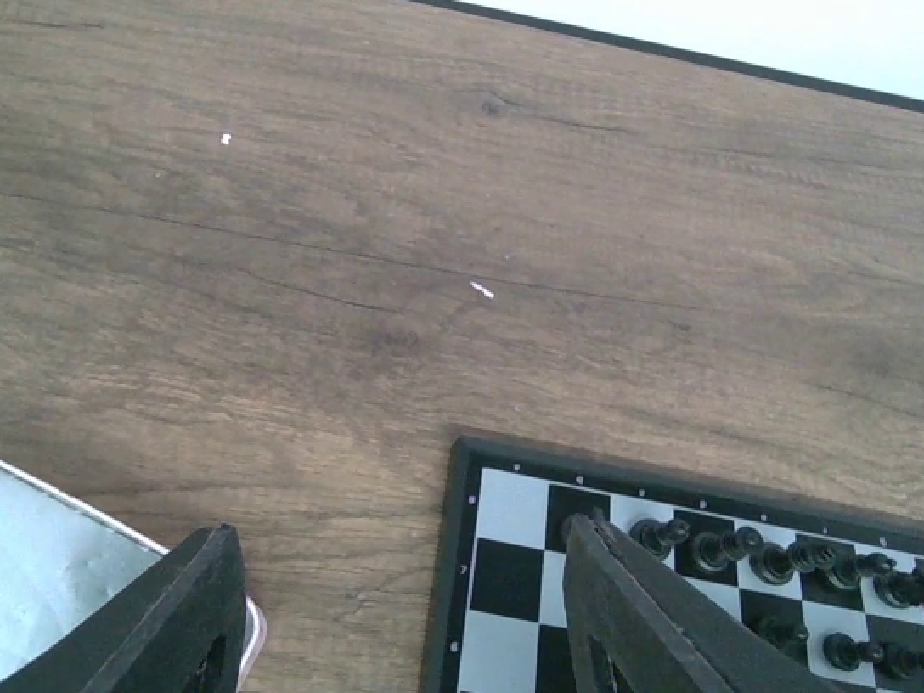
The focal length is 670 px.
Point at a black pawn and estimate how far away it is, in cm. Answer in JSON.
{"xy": [843, 651], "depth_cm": 29.8}
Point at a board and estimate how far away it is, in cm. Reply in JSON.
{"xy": [500, 664], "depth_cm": 28.2}
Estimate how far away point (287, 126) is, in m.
0.423
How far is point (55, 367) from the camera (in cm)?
33.0
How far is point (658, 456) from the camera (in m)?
0.355
